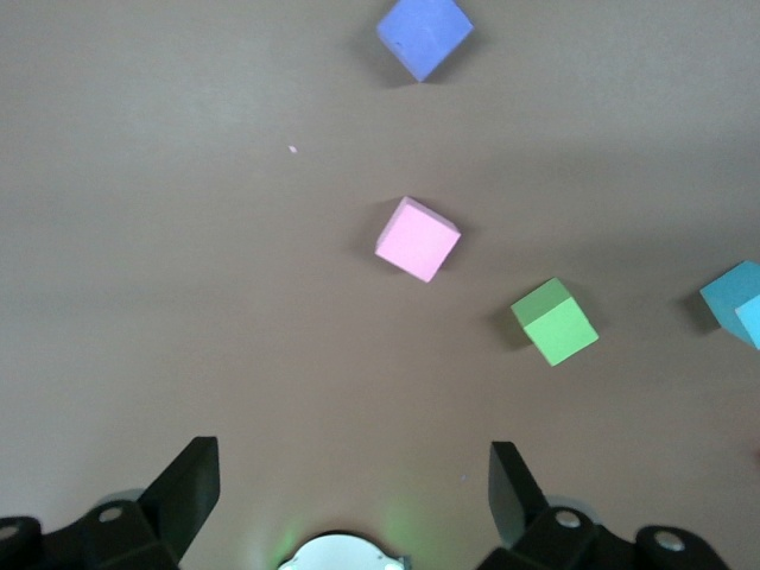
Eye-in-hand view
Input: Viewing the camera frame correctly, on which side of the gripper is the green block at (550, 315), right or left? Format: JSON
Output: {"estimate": "right"}
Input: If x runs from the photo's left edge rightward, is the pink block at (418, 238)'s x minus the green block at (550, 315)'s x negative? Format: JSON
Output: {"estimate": "yes"}
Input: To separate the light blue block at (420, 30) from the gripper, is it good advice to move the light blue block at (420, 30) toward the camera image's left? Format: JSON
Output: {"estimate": "no"}
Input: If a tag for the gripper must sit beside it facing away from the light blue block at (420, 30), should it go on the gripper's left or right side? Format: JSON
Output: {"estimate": "left"}
